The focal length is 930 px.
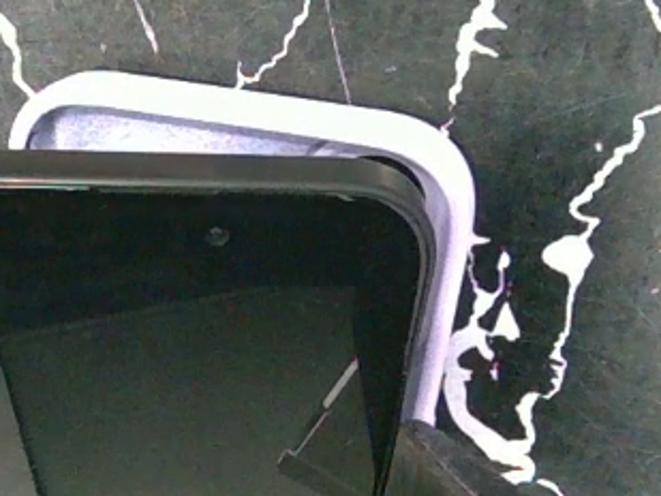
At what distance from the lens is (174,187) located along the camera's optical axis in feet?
0.415

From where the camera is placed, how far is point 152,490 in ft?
0.491

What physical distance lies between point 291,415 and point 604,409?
53 mm

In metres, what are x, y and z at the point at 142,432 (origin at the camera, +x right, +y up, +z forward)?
(-0.030, -0.029, 0.143)

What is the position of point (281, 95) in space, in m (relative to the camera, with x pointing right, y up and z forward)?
(-0.008, 0.024, 0.149)

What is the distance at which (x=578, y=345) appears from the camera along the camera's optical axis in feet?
0.508

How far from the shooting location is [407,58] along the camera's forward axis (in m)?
0.143

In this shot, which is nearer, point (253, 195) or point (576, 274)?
point (253, 195)

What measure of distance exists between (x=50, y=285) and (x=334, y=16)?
0.058 metres

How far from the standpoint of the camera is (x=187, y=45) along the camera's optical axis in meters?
0.150

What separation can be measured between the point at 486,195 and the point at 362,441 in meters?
0.043

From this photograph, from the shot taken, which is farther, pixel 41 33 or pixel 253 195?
pixel 41 33

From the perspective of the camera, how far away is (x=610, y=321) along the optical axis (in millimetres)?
152

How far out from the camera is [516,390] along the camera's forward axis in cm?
16.1

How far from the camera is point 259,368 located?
141 millimetres

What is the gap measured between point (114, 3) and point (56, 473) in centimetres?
7.7

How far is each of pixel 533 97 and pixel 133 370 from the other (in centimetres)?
7.1

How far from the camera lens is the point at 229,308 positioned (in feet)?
0.447

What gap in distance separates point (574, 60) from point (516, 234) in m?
0.027

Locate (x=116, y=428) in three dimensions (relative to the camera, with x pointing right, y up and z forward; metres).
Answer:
(-0.034, -0.028, 0.141)
